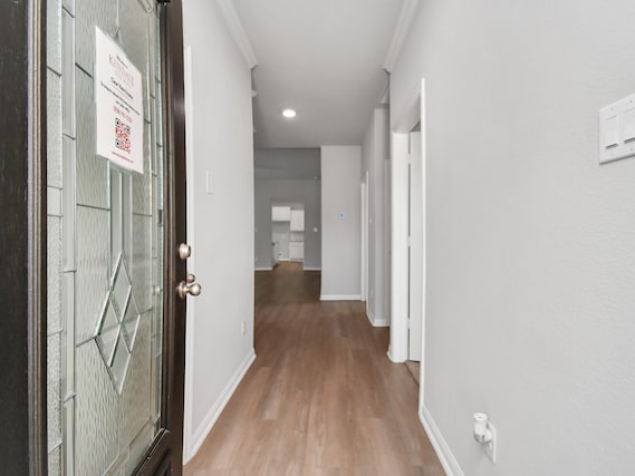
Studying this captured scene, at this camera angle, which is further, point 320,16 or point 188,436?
point 320,16

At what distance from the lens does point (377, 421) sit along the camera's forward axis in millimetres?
2065

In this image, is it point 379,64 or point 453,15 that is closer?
point 453,15

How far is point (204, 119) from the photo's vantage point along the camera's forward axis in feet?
6.43

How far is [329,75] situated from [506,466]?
3.20m

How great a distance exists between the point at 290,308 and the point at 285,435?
3424 mm

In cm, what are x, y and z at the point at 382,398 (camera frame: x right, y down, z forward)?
(44, 108, 238)

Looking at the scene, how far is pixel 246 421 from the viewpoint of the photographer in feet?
6.85

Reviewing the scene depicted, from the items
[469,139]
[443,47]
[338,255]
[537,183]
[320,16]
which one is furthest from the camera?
[338,255]

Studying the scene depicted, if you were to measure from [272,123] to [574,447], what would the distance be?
463cm

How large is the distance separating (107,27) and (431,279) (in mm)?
1679

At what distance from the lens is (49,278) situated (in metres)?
0.62

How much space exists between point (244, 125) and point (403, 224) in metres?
1.54

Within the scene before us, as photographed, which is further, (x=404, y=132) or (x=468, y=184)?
(x=404, y=132)

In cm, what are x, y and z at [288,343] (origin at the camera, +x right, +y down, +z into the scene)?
(-29, 107, 361)

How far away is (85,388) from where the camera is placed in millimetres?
735

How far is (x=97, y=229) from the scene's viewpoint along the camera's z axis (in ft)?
2.55

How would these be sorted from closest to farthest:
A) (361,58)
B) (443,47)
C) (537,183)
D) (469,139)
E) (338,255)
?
(537,183), (469,139), (443,47), (361,58), (338,255)

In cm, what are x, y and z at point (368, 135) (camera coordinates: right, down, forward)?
(69, -136, 471)

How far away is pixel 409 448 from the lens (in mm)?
1801

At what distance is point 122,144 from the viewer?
0.84 m

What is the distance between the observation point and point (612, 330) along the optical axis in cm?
68

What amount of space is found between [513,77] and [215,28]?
5.91ft
